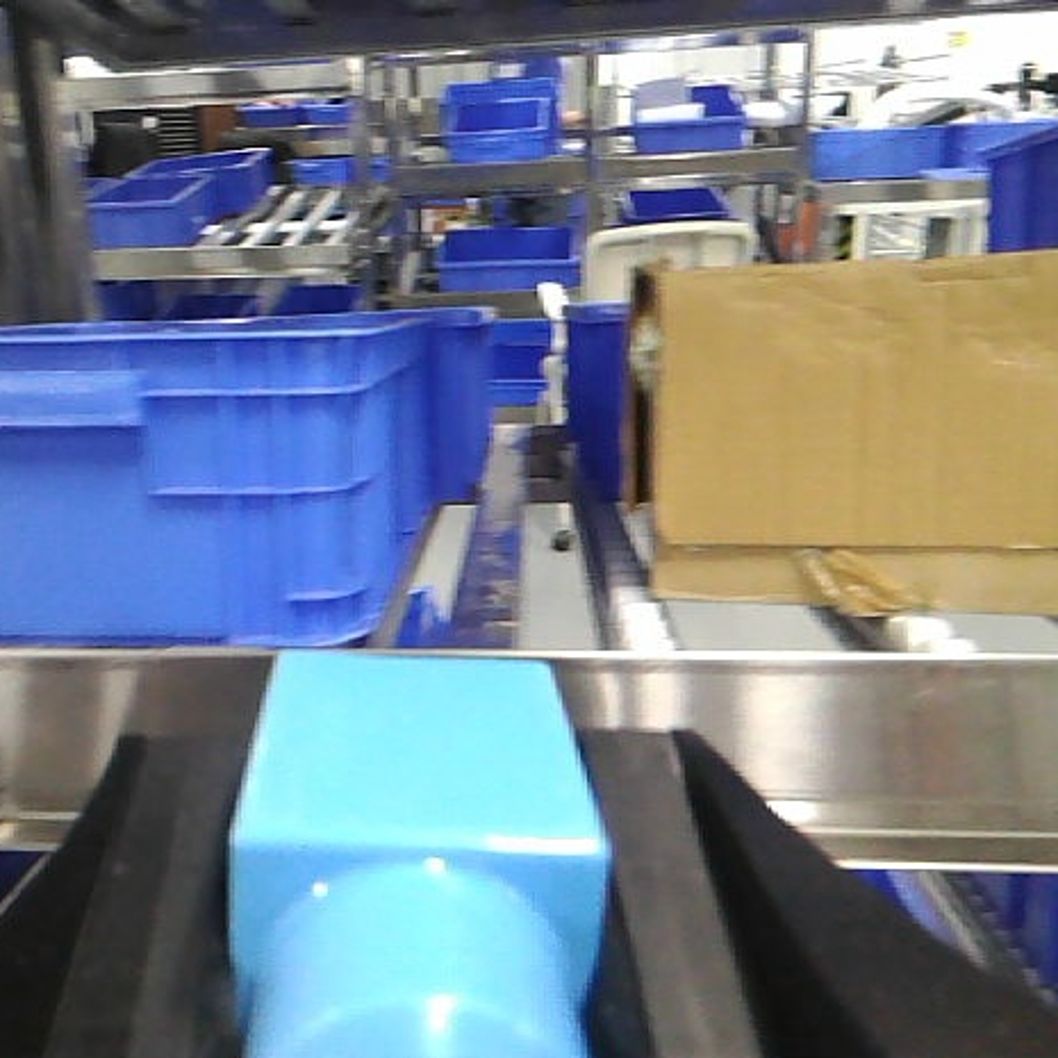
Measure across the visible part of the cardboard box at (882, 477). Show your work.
Physical size ≈ 19.0 cm
Opposite edges: (882, 260), (882, 613)
Apparent size = 613 - 260 = 353 px
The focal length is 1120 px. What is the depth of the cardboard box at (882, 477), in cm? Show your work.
Distance = focal length · physical size / apparent size = 1120 · 19.0 / 353 = 60.3 cm
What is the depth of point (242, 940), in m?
0.089
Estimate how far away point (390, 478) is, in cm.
65.8
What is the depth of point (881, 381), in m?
0.618
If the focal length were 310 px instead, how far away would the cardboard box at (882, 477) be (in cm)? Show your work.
Distance = focal length · physical size / apparent size = 310 · 19.0 / 353 = 16.7 cm
